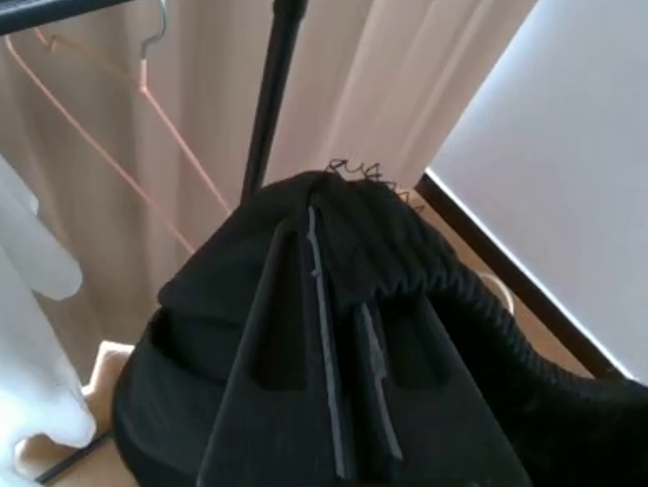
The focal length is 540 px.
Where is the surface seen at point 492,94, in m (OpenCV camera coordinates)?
(0.440, -0.392, 1.465)

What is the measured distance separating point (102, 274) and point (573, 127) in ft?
3.689

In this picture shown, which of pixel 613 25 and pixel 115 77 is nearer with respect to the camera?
pixel 115 77

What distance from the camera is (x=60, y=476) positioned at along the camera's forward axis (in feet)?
3.840

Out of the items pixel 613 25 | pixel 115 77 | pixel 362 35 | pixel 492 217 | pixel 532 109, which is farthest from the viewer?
pixel 492 217

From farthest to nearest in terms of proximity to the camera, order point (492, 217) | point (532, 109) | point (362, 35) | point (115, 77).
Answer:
point (492, 217)
point (532, 109)
point (362, 35)
point (115, 77)

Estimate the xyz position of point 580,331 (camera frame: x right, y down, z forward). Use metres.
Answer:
(0.758, 0.259, 1.659)

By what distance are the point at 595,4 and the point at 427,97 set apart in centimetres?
38.1

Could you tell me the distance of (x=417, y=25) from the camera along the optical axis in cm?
96.6

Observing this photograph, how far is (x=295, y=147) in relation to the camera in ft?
3.449

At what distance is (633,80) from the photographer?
1198 mm

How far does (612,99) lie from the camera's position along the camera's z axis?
1.247 m

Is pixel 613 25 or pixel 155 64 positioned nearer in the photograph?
pixel 155 64

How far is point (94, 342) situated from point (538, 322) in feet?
4.312

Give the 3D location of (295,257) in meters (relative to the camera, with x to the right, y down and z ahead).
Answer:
(-0.006, 0.003, 0.115)

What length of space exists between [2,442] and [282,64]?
2.236 ft

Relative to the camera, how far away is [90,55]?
55.6cm

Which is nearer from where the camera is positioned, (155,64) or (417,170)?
(155,64)

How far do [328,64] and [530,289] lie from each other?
112.8 centimetres

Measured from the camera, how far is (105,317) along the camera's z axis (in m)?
1.197

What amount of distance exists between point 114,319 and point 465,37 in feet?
3.220

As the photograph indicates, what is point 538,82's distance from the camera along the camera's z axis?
1.351 m

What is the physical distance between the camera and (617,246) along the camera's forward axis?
1.427 meters
